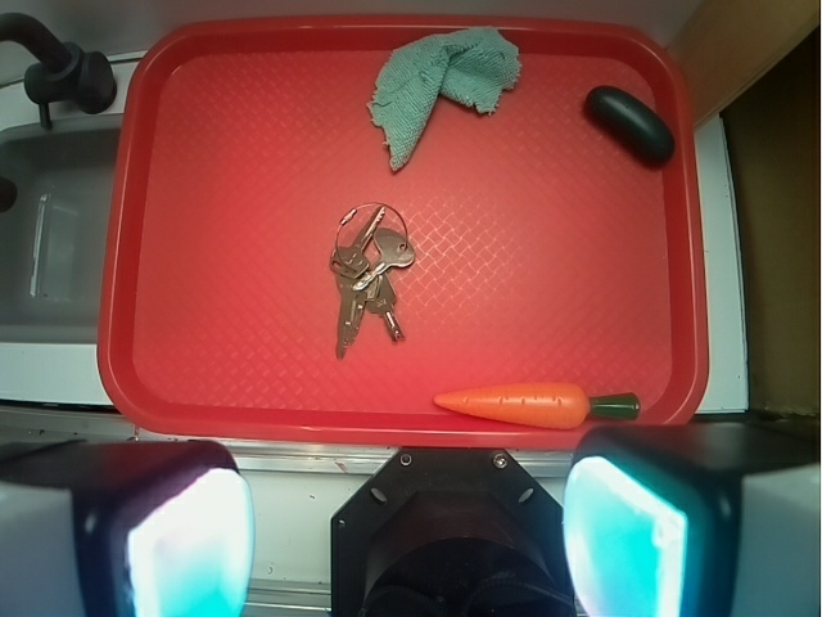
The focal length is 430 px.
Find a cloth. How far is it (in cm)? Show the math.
Pixel: (445, 80)
Edges: (373, 123), (508, 41)
Span in the image = sqrt((508 - 373)^2 + (123 - 41)^2) = 158 px
Real span ≈ 11.2 cm
Depth = focal length * real span / span in the image = 430 * 11.2 / 158 = 30.5 cm
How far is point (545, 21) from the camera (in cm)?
28.5
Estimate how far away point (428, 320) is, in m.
0.288
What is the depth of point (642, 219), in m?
0.292
